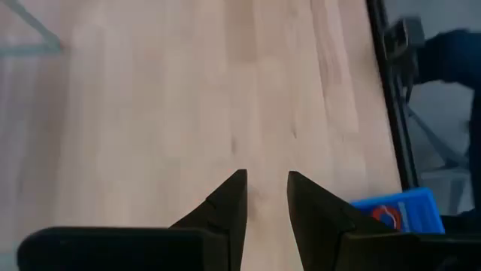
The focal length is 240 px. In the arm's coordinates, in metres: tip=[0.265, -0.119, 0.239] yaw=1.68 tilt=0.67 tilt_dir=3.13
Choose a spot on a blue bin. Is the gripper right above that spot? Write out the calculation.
Blue bin: pixel (406, 210)
Spot straight below the gripper: (234, 205)
Offset right in the image ≈ 0.237 m
Offset up in the image ≈ -0.010 m
Image right, in the arm's axes = (cos(yaw), sin(yaw)) = (cos(1.68), sin(1.68)) = (-0.109, 0.994)
Image up, in the arm's axes = (-sin(yaw), cos(yaw)) = (-0.994, -0.109)
Move = offset right × image right + offset up × image up = 0.237 × (-0.109, 0.994) + (-0.010) × (-0.994, -0.109) = (-0.016, 0.237) m
Goal = tip + move = (0.265, -0.119) + (-0.016, 0.237) = (0.249, 0.118) m
Distance to move = √((-0.016)² + 0.237²) = 0.238 m
Lined up (within 0.02 m)? 0.238 ≥ 0.02, so no
